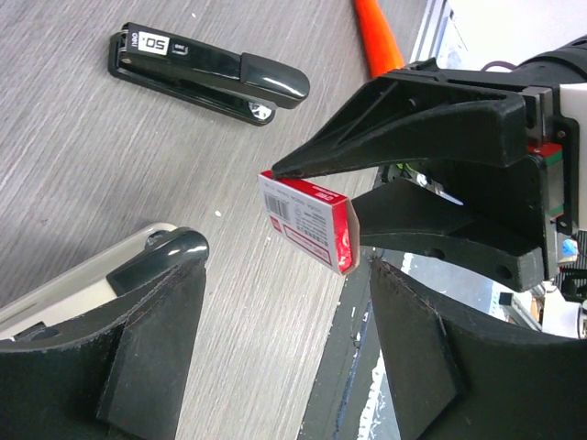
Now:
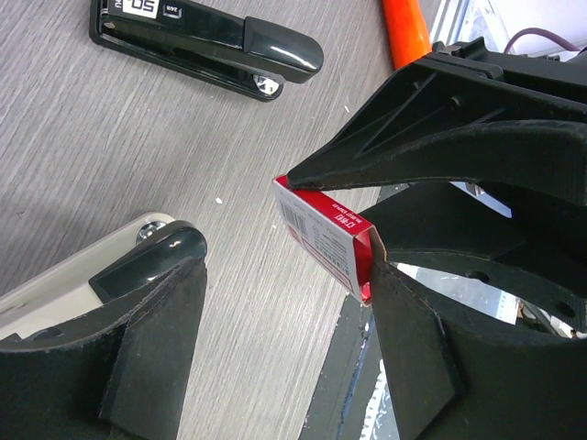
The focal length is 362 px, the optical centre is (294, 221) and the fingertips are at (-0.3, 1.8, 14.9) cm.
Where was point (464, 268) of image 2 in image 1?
[423, 246]
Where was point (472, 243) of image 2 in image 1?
[429, 223]
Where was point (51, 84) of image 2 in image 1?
[75, 110]
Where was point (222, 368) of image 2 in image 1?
[221, 370]
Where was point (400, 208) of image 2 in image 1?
[373, 202]
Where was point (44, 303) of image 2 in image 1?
[65, 297]
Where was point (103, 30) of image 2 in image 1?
[119, 65]
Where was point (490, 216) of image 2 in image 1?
[445, 204]
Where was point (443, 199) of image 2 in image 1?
[408, 194]
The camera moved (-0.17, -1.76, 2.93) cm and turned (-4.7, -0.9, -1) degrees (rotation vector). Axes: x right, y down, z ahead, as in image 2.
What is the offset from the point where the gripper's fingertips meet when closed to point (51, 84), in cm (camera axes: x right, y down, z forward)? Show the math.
In image 1: (75, 110)
Lens distortion: small
With the camera's turn undone = (75, 110) rotated by (4.7, 0.9, 1) degrees = (79, 74)
Shift in x = 79 - 51 = 28 px
Pixels from centre = 79 - 294 = -215 px
Depth = (focal length × move right - pixels from centre × move ahead) / shift = (362 × (-0.17) - (-215) × 2.93) / 28 = (-61.54 - (-629.95)) / 28 = 568.41 / 28 = 20.3 cm
Right of the camera ≈ -13.8 cm
Down from the camera ≈ -7.8 cm
Offset = (right, down, depth) - fingertips = (-13.8, -7.8, 20.3) - (-0.3, 1.8, 14.9) = (-13.5, -9.6, 5.4) cm
If I closed now, would that point be between the fingertips? no
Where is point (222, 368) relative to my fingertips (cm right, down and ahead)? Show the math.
In image 1: (221, 370)
Lens distortion: small
With the camera's turn undone = (221, 370) rotated by (4.7, 0.9, 1) degrees = (227, 335)
Shift in y = 335 - 368 = -33 px
Pixels from centre = 335 - 221 = 114 px
Depth = (focal length × move down - pixels from centre × move ahead) / shift = (362 × (-1.76) - 114 × 2.93) / (-33) = (-637.12 - 334.02) / (-33) = -971.14 / (-33) = 29.4 cm
Right of the camera = (x - centre x) × depth / focal length = (222 - 294) × 29.4 / 362 = -5.8 cm
Down from the camera = (y - centre y) × depth / focal length = (368 - 221) × 29.4 / 362 = 11.9 cm
Offset = (right, down, depth) - fingertips = (-5.8, 11.9, 29.4) - (-0.3, 1.8, 14.9) = (-5.5, 10.1, 14.5) cm
If I closed now, would that point be between the fingertips? no
